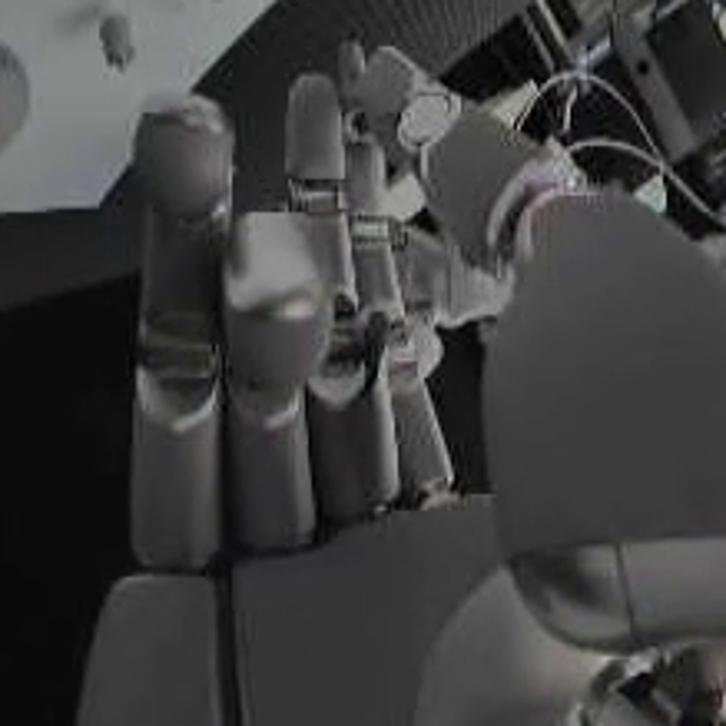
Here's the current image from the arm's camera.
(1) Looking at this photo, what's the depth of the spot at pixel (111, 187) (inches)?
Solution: 12.2 in
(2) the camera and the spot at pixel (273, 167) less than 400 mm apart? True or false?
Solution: false
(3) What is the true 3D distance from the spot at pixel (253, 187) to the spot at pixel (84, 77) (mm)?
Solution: 331 mm
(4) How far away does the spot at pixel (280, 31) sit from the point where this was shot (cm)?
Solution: 27.8 cm
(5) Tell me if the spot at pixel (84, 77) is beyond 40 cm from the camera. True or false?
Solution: false
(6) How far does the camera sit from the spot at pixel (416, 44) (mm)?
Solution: 434 mm
